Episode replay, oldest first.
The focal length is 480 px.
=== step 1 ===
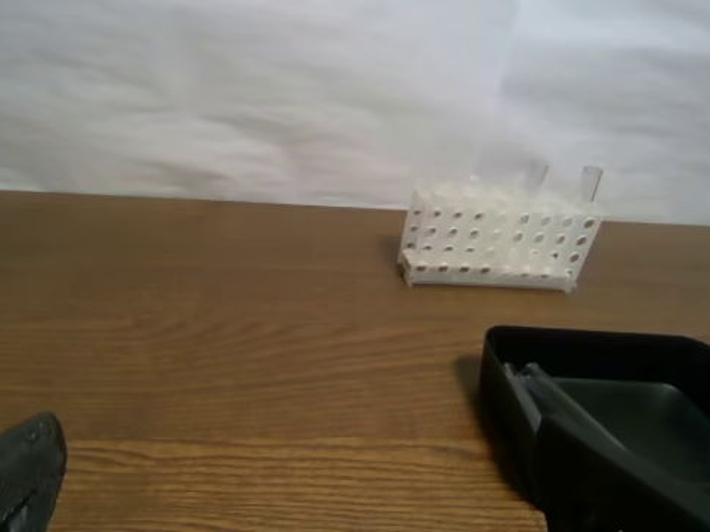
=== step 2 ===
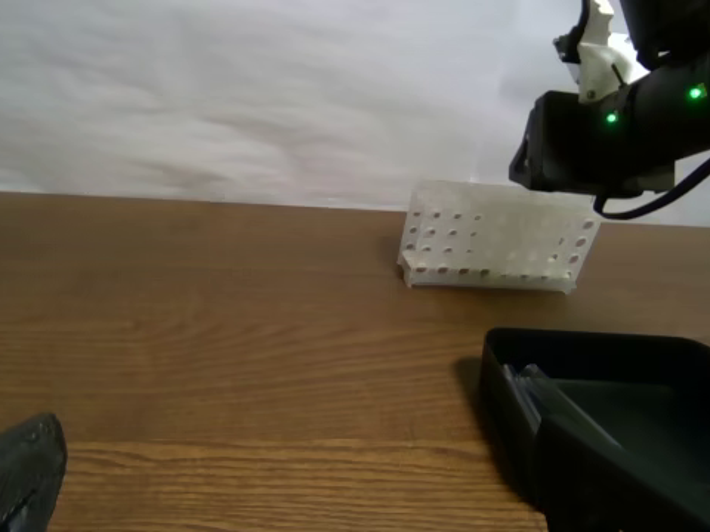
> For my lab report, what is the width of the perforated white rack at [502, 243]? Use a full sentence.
A gripper closing on the perforated white rack at [502, 243] needs an opening of about 10.5 cm.
